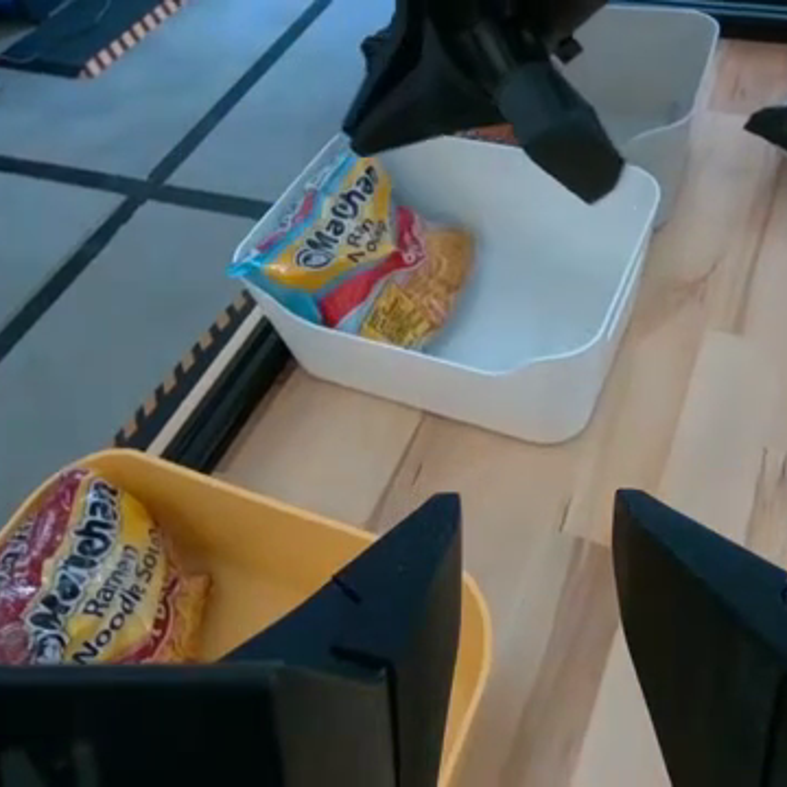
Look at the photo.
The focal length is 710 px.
Q1. How far must the arm move sideways so the gripper is aligned with the blue-and-yellow packet at 344,248? (Unit: inches)
A1. 3.0 left

Q2. Distance from the jaw tips to the blue-and-yellow packet at 344,248 along the approach axis? (Unit: inches) Digits only.
A2. 11.3

Q3. Up-down offset from the TCP line to the blue-and-yellow packet at 344,248, per the wrist camera? (Unit: inches)
A3. 0.1 up

